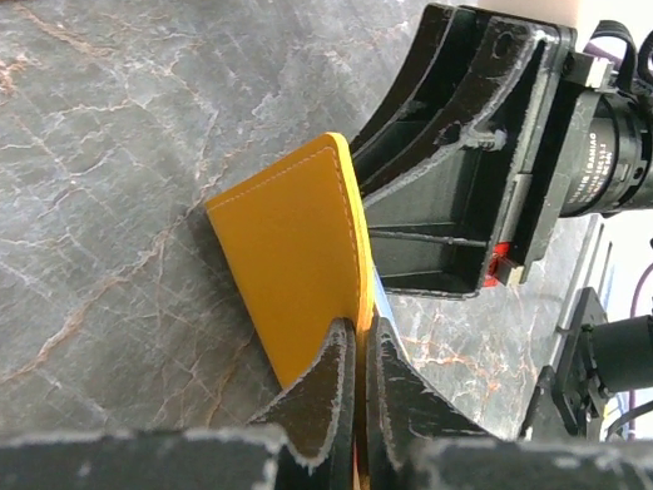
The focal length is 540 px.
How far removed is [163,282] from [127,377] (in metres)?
0.034

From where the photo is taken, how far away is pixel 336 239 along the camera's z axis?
0.459 feet

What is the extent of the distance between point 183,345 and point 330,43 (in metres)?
0.205

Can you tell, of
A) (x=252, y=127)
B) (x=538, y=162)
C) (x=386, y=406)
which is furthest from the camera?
(x=252, y=127)

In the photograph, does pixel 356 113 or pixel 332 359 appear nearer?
pixel 332 359

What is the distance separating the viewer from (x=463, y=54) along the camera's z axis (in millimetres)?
205

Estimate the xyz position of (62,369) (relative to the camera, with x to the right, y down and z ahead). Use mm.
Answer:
(-73, 34, 154)

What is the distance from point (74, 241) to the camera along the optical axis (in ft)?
0.554

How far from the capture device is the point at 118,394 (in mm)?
163

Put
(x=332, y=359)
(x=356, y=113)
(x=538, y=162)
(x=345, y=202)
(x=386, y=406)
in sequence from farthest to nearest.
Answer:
(x=356, y=113)
(x=538, y=162)
(x=345, y=202)
(x=332, y=359)
(x=386, y=406)

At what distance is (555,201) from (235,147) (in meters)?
0.130

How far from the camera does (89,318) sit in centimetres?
16.5

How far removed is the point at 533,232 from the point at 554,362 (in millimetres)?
277

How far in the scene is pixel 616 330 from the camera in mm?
452

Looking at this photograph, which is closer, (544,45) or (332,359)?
(332,359)

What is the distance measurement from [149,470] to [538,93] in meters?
0.173

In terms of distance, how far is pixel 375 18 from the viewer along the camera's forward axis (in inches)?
14.65

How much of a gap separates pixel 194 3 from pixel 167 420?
0.571 feet

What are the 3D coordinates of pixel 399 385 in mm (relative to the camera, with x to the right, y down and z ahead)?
(13, 25, 94)

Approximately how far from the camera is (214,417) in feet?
0.604

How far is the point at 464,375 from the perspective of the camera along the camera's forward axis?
315mm

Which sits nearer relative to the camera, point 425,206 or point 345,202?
point 345,202

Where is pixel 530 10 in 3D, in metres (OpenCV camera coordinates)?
(0.072, -0.083, 0.188)
